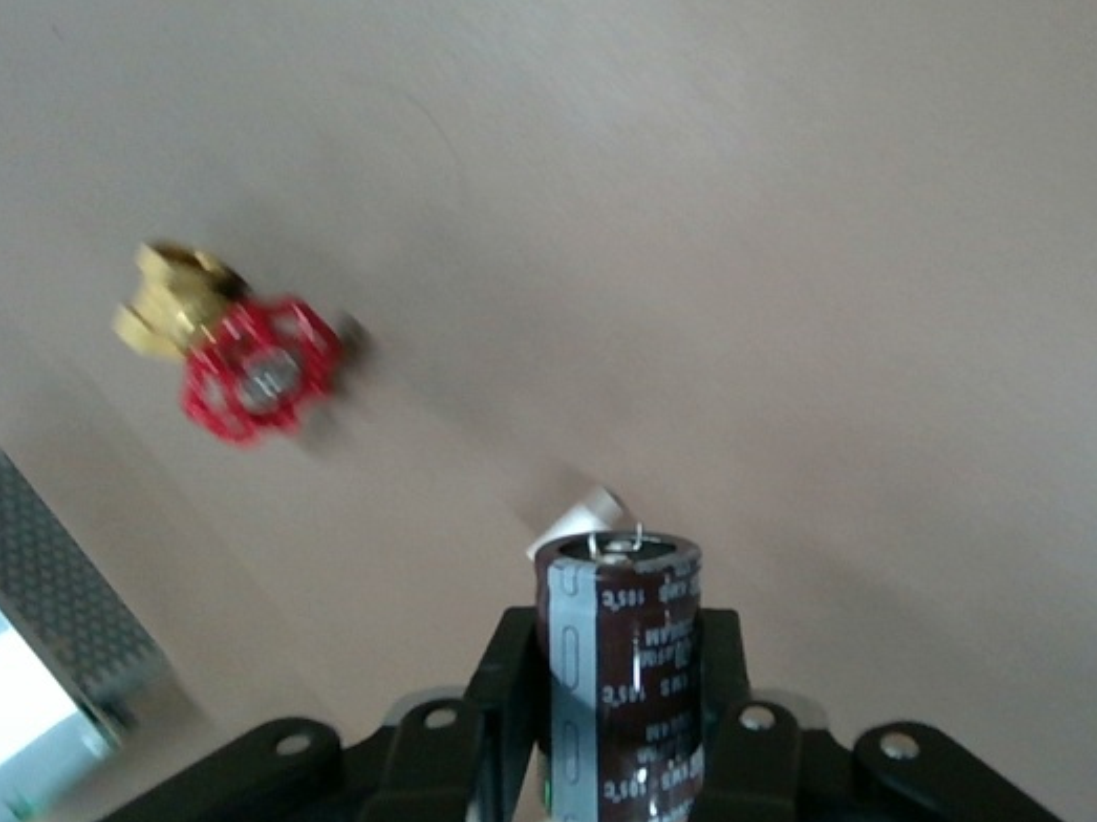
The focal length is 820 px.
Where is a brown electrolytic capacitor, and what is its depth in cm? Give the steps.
Pixel: (621, 642)
Edge pixels: (551, 683), (698, 681)
Span in pixels = √((698 - 551)² + (683 - 681)²) = 147 px
True span ≈ 2.5 cm
Distance from the camera = focal length × true span / span in pixels = 820 × 2.5 / 147 = 13.9 cm
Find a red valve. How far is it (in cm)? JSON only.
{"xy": [244, 357], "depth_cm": 24.8}
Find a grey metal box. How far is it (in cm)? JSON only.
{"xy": [55, 642], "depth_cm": 28.9}
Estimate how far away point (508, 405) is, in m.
0.278
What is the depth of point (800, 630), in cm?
27.1
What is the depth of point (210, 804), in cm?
9.6
